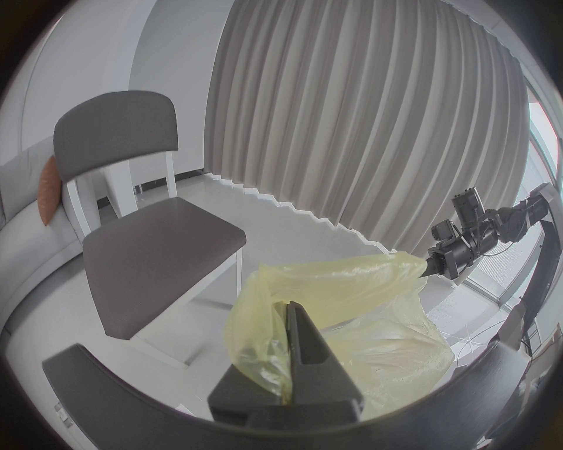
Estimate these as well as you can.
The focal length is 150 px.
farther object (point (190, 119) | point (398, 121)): point (190, 119)
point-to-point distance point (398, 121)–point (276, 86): 1.12 meters
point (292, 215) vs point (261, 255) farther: point (292, 215)
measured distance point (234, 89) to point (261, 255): 1.77 meters
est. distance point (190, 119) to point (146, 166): 0.75 meters
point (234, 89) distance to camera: 1.29 meters
